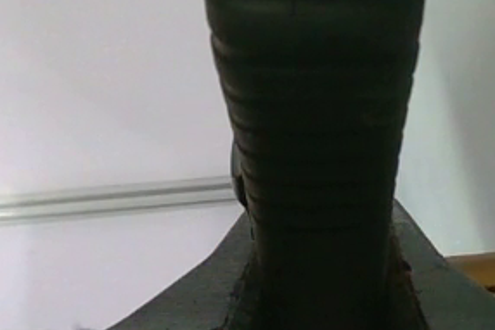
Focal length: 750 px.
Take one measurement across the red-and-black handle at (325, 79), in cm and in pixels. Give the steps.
True size ≈ 2.0 cm
Endpoints: (221, 74), (411, 84)
Size in pixels = sqrt((411 - 221)^2 + (84 - 74)^2) = 190 px
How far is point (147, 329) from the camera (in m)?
0.085
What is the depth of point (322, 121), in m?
0.080
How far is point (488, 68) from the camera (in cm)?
54.2
